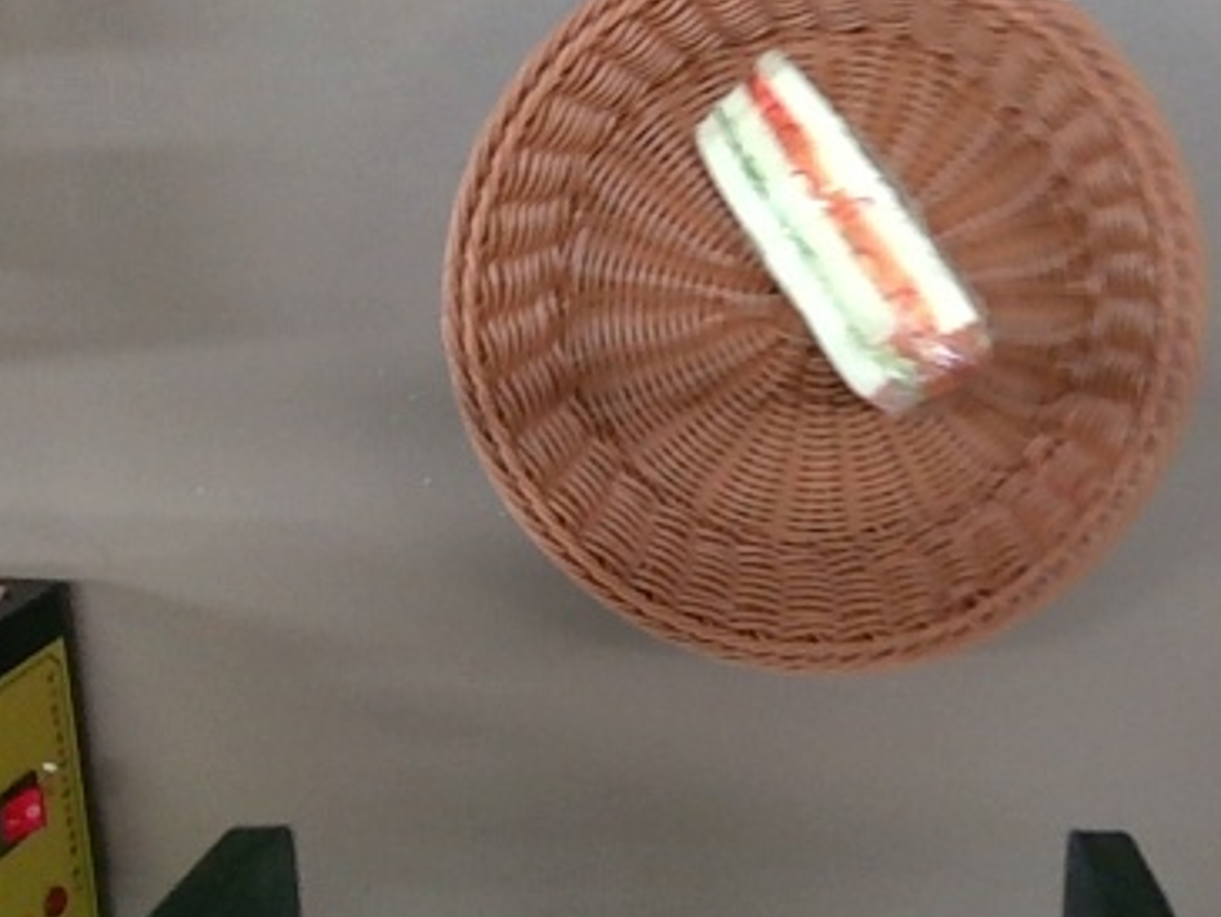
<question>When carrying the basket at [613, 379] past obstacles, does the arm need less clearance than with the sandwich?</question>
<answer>no</answer>
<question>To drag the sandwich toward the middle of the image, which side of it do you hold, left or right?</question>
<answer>left</answer>
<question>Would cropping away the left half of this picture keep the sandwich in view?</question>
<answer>yes</answer>
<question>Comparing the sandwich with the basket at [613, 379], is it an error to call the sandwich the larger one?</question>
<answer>yes</answer>
